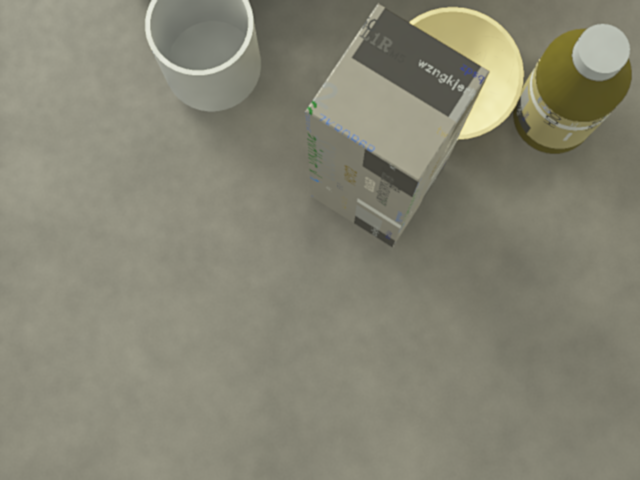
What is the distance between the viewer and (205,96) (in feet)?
2.185

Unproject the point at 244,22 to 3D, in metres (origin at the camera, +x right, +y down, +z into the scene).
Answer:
(-0.052, -0.151, 0.678)

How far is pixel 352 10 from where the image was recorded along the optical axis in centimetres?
71.2

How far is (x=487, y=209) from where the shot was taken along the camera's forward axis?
685 mm

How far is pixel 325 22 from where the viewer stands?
27.95 inches

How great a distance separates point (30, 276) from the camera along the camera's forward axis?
679mm

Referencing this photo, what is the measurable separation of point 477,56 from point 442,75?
0.703 ft

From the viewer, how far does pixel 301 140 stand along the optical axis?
2.279 ft

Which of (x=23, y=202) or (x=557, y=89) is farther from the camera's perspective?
(x=23, y=202)

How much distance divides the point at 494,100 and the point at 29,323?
0.359 m

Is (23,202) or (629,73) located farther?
(23,202)

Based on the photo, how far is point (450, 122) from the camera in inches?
19.33

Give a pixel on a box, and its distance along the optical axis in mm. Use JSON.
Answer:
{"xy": [388, 123], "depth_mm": 491}

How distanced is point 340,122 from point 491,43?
24.0 centimetres

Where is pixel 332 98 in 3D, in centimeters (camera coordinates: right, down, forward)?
(0.6, -7.2, 49.4)

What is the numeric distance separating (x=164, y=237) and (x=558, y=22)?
323 mm

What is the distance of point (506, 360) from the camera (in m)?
0.667

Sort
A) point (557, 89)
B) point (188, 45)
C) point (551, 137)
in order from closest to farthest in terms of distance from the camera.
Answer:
point (557, 89) → point (551, 137) → point (188, 45)
